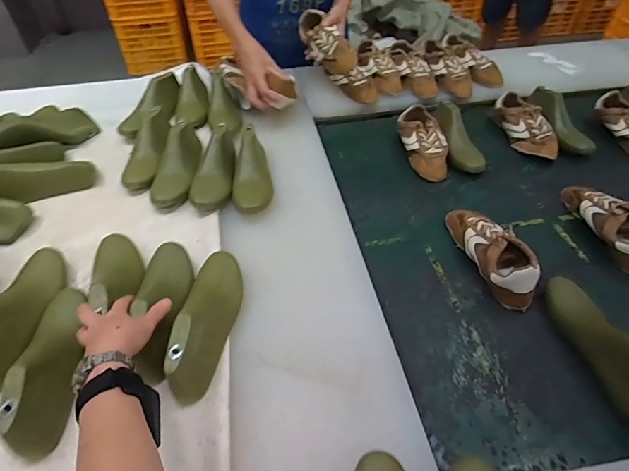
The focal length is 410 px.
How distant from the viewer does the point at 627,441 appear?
0.561m

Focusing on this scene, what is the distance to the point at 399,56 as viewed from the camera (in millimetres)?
1111

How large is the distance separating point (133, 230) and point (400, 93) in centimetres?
73.9

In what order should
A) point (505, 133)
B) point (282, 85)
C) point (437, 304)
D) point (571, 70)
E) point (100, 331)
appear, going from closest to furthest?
point (100, 331)
point (437, 304)
point (282, 85)
point (505, 133)
point (571, 70)

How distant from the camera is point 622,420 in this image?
0.573 m

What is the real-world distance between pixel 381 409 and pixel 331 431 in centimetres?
7.1

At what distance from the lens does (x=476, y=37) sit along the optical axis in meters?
1.541

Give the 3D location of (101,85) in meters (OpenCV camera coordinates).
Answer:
(-0.568, -0.399, 1.062)

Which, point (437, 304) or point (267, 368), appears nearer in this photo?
point (267, 368)

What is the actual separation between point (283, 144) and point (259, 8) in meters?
0.514

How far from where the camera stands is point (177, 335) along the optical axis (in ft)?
1.651

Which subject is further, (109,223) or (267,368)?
(109,223)

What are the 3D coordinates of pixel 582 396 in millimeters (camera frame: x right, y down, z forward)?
(380, 229, 595)

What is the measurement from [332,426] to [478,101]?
0.939 m

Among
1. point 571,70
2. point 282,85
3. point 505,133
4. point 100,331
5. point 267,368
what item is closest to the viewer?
point 100,331

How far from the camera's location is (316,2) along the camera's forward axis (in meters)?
1.100

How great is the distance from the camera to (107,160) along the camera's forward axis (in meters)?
0.875

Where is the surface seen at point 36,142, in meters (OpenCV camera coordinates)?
(-0.597, -0.201, 0.850)

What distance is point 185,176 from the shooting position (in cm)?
77.9

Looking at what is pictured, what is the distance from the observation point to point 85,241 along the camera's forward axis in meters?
0.711

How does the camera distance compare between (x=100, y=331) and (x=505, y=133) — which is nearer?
(x=100, y=331)

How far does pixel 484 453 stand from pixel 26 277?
69.1 centimetres

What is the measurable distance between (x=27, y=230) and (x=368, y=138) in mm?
775
